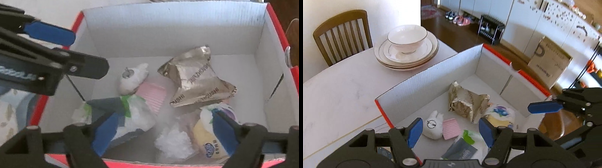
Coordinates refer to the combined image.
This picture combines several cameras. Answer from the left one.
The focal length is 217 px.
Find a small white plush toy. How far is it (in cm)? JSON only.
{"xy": [132, 79], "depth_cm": 30.8}
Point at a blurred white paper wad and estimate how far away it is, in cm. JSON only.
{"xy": [174, 141], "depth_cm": 27.1}
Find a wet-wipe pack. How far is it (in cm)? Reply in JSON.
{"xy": [124, 115], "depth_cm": 23.2}
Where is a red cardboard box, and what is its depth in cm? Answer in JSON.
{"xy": [171, 23], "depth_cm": 31.6}
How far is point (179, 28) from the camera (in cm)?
32.3
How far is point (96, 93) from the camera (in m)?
0.33
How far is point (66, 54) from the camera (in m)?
0.14
